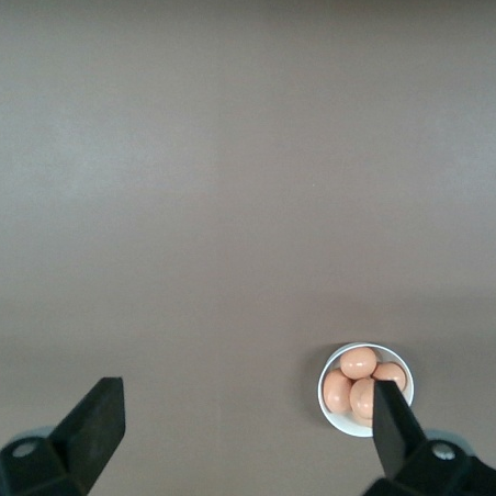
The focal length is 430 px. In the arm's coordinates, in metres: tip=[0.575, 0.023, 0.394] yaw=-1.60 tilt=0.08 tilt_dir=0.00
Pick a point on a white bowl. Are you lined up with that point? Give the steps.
White bowl: pixel (345, 421)
Going straight down, the gripper lands at: (270, 269)
Offset right in the picture ≈ 0.093 m
Offset up in the picture ≈ -0.188 m
Picture right, in the arm's axes = (cos(yaw), sin(yaw)) = (cos(-1.60), sin(-1.60)) = (-0.029, -1.000)
Picture up, in the arm's axes = (-sin(yaw), cos(yaw)) = (1.000, -0.029)
Move = offset right × picture right + offset up × picture up = 0.093 × (-0.029, -1.000) + (-0.188) × (1.000, -0.029) = (-0.191, -0.088) m
New position = tip + move = (0.575, 0.023) + (-0.191, -0.088) = (0.384, -0.065) m
Length of the move = √((-0.191)² + (-0.088)²) = 0.210 m
Lined up (within 0.02 m)? 0.210 ≥ 0.02, so no
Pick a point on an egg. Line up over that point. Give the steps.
Egg: pixel (359, 361)
Going straight down, the gripper lands at: (270, 269)
Offset right in the picture ≈ 0.108 m
Offset up in the picture ≈ -0.109 m
Picture right, in the arm's axes = (cos(yaw), sin(yaw)) = (cos(-1.60), sin(-1.60)) = (-0.029, -1.000)
Picture up, in the arm's axes = (-sin(yaw), cos(yaw)) = (1.000, -0.029)
Move = offset right × picture right + offset up × picture up = 0.108 × (-0.029, -1.000) + (-0.109) × (1.000, -0.029) = (-0.112, -0.105) m
New position = tip + move = (0.575, 0.023) + (-0.112, -0.105) = (0.463, -0.082) m
Length of the move = √((-0.112)² + (-0.105)²) = 0.154 m
Lined up before the move (within 0.02 m)? 0.154 ≥ 0.02, so no
